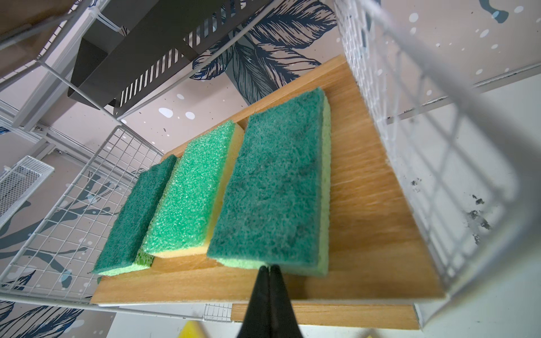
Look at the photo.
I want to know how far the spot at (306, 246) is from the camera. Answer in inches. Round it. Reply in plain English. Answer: The estimated depth of the spot at (306, 246) from the camera is 3 inches.
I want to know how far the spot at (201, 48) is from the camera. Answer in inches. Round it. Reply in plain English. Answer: The estimated depth of the spot at (201, 48) from the camera is 9 inches.
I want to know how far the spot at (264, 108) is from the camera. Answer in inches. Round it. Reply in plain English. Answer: The estimated depth of the spot at (264, 108) from the camera is 8 inches.
